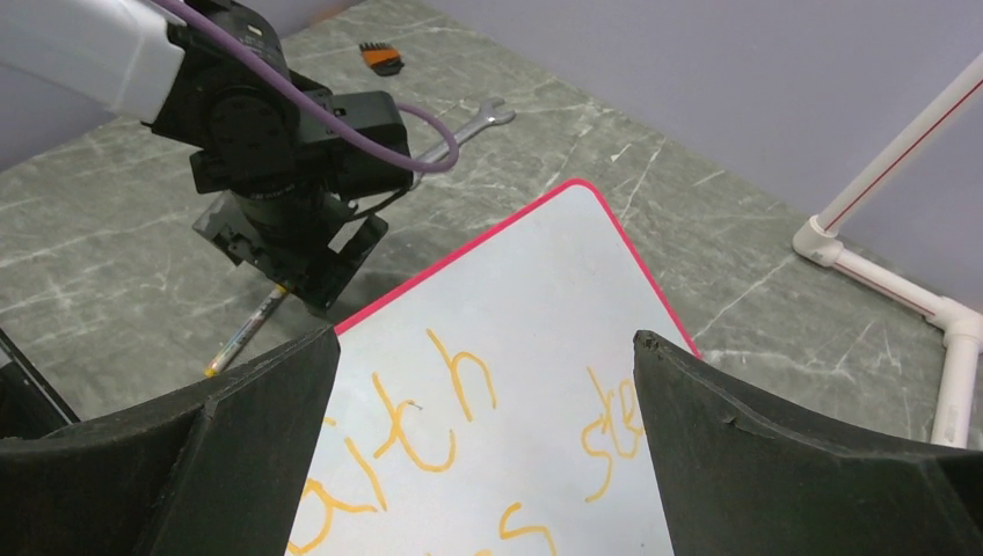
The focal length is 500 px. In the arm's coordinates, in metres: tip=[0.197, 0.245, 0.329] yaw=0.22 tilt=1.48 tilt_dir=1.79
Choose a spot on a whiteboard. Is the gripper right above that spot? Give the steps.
Whiteboard: pixel (482, 458)
Where the gripper would land: (466, 490)
Gap right in the picture ~ 0.010 m
Gap up in the picture ~ 0.020 m
Picture right, in the arm's axes = (cos(yaw), sin(yaw)) = (cos(0.22), sin(0.22)) = (0.976, 0.218)
Picture up, in the arm's axes = (-sin(yaw), cos(yaw)) = (-0.218, 0.976)
Move = gap right * picture right + gap up * picture up = 0.010 * (0.976, 0.218) + 0.020 * (-0.218, 0.976) = (0.005, 0.022) m
New position = tip + move = (0.197, 0.245) + (0.005, 0.022) = (0.202, 0.267) m
Distance to move = sqrt(0.005**2 + 0.022**2) = 0.023 m
Lined up (within 0.02 m)? 0.023 >= 0.02, so no
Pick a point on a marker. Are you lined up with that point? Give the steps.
Marker: pixel (254, 323)
Where the gripper would land: (466, 490)
Gap right in the picture ~ -0.211 m
Gap up in the picture ~ 0.167 m
Picture right, in the arm's axes = (cos(yaw), sin(yaw)) = (cos(0.22), sin(0.22)) = (0.976, 0.218)
Picture up, in the arm's axes = (-sin(yaw), cos(yaw)) = (-0.218, 0.976)
Move = gap right * picture right + gap up * picture up = -0.211 * (0.976, 0.218) + 0.167 * (-0.218, 0.976) = (-0.242, 0.117) m
New position = tip + move = (0.197, 0.245) + (-0.242, 0.117) = (-0.045, 0.362) m
Distance to move = sqrt((-0.242)**2 + 0.117**2) = 0.269 m
Lined up (within 0.02 m)? 0.269 >= 0.02, so no
